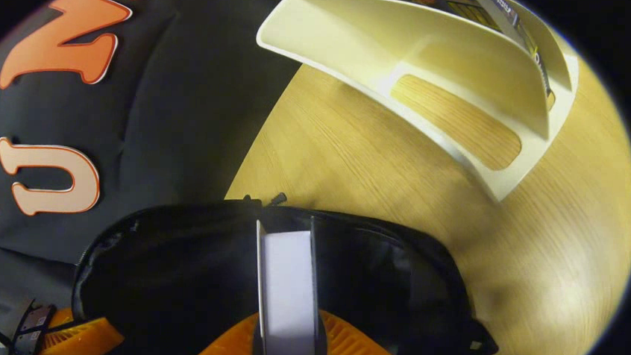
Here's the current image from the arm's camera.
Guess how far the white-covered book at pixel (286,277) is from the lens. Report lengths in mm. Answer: It's 123 millimetres away.
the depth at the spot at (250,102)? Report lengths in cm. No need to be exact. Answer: The depth is 52 centimetres.
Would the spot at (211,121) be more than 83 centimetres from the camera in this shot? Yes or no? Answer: no
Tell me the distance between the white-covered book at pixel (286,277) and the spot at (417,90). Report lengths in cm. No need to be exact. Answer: roughly 28 centimetres
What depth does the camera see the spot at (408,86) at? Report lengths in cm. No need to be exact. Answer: About 28 centimetres from the camera.
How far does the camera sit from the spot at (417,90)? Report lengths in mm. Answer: Close to 270 millimetres.
